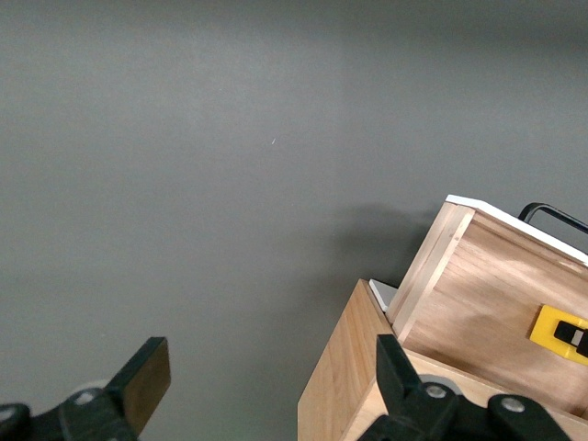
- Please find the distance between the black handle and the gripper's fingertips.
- 383 millimeters, roughly.
